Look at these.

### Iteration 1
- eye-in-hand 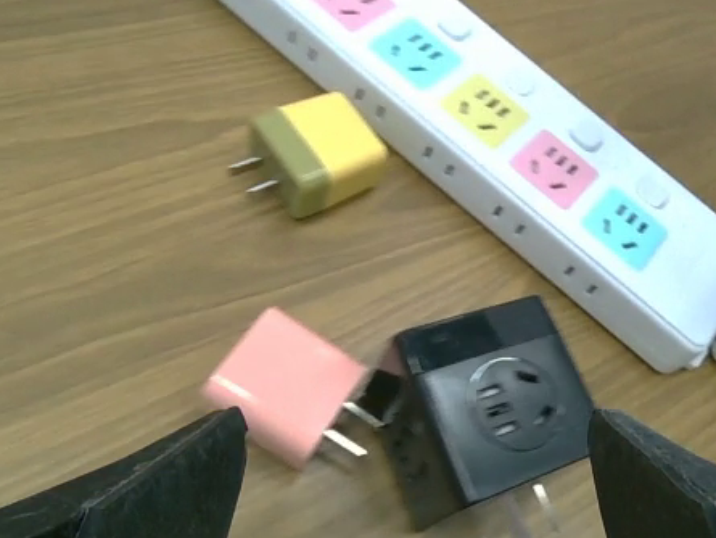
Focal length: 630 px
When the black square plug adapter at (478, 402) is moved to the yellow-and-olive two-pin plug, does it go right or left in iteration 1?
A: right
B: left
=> B: left
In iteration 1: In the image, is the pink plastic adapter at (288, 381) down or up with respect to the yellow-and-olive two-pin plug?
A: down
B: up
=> A: down

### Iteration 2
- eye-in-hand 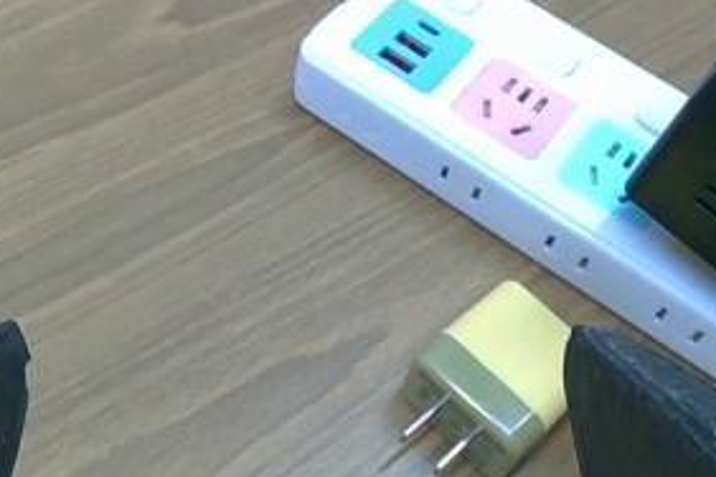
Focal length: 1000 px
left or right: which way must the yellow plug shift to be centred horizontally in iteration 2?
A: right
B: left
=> B: left
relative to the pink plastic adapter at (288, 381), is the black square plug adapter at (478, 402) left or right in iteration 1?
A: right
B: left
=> A: right
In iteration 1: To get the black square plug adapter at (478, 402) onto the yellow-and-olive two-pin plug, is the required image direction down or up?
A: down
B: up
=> B: up
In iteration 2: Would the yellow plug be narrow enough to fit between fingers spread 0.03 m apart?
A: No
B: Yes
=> A: No
